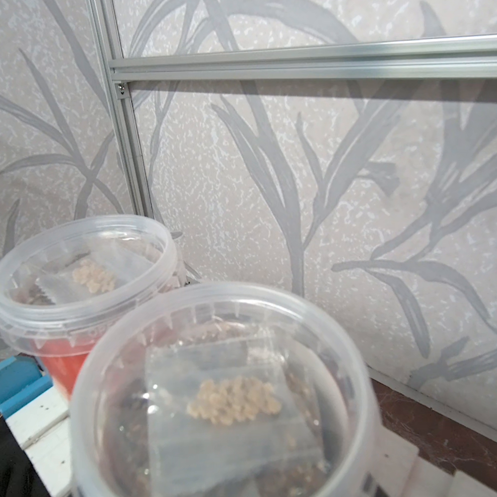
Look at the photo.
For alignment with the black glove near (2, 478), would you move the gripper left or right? It's left for the black glove near (2, 478).
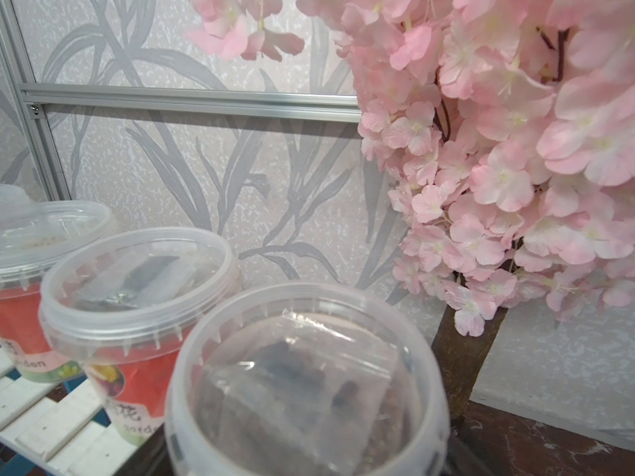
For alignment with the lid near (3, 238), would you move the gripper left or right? It's left for the lid near (3, 238).
